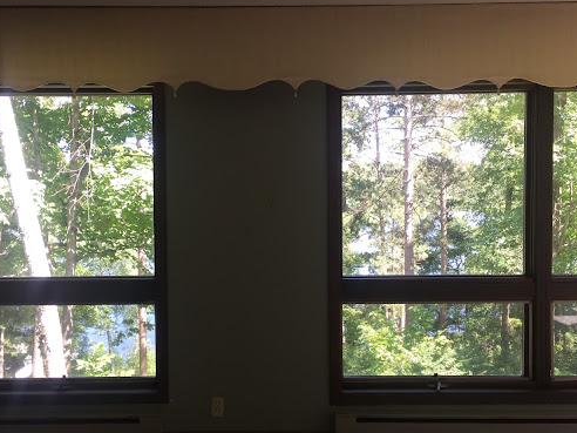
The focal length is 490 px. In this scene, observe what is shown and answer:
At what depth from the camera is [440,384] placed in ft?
9.60

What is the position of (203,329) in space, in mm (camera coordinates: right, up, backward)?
(-497, -657, -2799)

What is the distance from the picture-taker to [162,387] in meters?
2.78

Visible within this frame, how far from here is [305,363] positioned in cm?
284

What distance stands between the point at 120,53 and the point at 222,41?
556 millimetres

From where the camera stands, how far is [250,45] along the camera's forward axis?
2.64 metres

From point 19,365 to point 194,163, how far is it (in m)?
1.61

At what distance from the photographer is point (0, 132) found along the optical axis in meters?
2.76

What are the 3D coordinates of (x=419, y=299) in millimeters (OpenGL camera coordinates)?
(770, -494, -2933)

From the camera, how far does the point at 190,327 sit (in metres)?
2.79

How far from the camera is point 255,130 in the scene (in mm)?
2813

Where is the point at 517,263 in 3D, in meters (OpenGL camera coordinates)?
(1.37, -0.28, -3.02)

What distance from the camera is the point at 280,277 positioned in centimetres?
284

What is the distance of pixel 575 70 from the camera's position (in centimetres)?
277

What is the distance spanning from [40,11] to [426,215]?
8.10ft

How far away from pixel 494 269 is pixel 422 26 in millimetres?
1468

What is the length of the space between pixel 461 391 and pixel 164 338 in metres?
1.77

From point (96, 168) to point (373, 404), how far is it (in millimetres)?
2137
